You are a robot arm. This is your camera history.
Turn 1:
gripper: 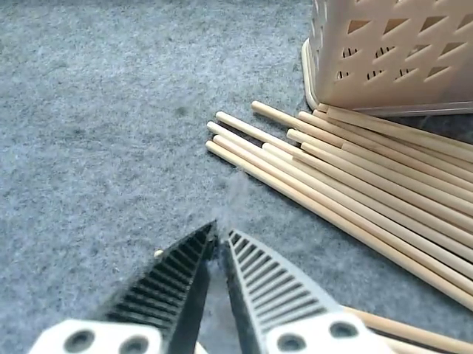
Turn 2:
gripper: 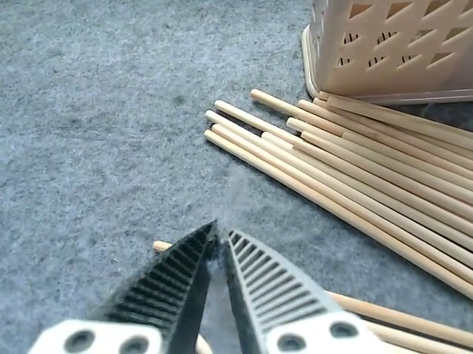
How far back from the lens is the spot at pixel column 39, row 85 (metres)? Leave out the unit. 0.23
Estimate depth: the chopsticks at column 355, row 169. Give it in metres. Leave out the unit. 0.17
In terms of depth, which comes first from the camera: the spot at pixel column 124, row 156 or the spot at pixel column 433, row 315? spot at pixel column 433, row 315
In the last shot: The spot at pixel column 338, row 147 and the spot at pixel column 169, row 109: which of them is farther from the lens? spot at pixel column 169, row 109
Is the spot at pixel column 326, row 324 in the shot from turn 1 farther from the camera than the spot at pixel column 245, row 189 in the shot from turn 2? No.
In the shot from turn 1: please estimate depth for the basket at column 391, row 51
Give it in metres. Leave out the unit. 0.16
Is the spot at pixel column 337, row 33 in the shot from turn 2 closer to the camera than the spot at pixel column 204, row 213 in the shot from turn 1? Yes.
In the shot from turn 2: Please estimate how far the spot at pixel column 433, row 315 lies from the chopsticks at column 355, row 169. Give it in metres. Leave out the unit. 0.08
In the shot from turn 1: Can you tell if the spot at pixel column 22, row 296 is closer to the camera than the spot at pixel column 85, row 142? Yes.
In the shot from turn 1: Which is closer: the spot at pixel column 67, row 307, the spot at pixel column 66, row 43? spot at pixel column 67, row 307
